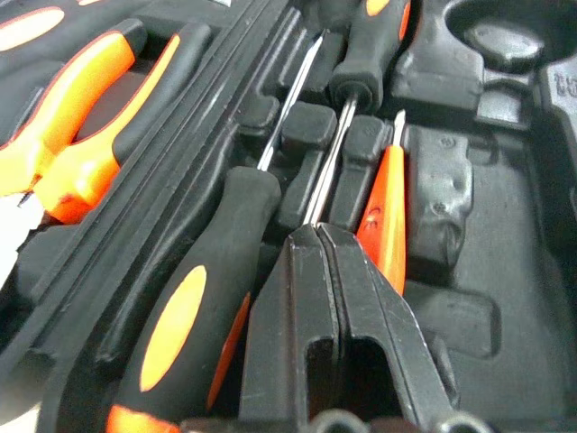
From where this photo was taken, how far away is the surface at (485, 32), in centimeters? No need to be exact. about 14 cm
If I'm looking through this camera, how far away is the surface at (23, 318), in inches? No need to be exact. about 3 in
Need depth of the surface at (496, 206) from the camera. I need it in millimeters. about 112 mm
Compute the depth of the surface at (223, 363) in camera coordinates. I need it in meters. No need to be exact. about 0.08 m
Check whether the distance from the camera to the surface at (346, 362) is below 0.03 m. no
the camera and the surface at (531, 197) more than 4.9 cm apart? yes
